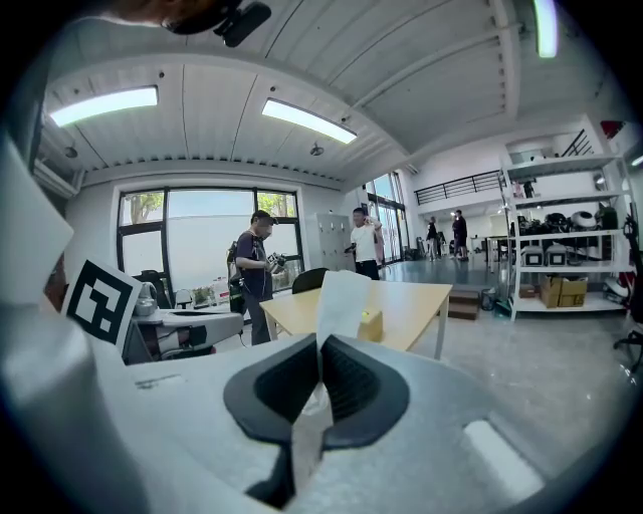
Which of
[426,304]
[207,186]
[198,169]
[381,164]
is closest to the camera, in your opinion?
[426,304]

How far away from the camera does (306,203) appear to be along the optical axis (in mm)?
3109

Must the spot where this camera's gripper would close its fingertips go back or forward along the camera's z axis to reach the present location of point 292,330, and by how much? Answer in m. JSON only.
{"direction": "forward", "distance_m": 0.515}

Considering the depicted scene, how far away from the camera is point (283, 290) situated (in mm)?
3072

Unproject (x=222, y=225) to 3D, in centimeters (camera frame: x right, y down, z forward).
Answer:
(-178.8, -57.6, 237.1)

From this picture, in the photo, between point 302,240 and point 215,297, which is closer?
point 215,297

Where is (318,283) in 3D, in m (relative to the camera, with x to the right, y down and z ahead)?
(-0.043, 0.240, 1.392)

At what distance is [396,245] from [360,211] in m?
3.412

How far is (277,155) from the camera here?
2232 mm

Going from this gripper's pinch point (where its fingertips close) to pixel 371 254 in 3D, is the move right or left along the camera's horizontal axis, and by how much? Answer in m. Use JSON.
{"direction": "right", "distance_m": 0.732}

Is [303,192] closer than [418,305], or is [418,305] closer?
[418,305]

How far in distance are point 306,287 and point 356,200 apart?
11.376 feet

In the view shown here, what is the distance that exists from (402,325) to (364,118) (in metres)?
2.163

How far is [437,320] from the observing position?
1.627 meters

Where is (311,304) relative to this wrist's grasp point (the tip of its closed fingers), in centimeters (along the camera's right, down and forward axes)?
(-6.8, 25.1, 85.0)

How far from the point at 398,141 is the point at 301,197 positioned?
6.804ft

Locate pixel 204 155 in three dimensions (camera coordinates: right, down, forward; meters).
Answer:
(-1.861, -1.608, 1.737)

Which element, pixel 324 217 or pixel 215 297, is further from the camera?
pixel 324 217

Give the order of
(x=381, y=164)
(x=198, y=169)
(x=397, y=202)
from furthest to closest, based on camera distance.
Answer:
(x=397, y=202)
(x=381, y=164)
(x=198, y=169)

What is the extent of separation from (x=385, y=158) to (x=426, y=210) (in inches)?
127.72

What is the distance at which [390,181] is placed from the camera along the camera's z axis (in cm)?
486.6

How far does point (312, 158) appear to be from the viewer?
8.125ft

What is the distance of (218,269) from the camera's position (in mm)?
2324

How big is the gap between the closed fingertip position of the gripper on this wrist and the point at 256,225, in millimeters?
1454

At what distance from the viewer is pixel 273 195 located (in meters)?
2.928

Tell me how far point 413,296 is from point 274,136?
2.512 meters

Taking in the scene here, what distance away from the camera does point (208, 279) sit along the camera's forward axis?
2228mm
